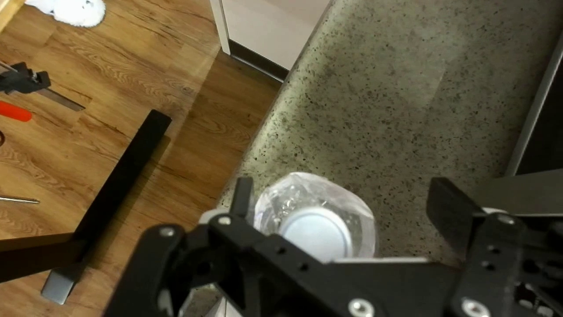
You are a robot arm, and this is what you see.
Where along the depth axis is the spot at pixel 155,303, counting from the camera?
80 millimeters

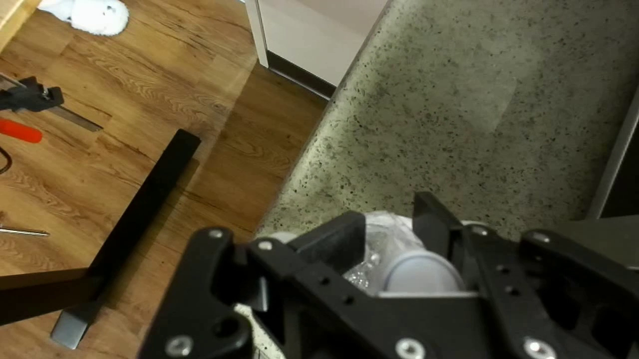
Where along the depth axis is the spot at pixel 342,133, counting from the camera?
330 millimeters

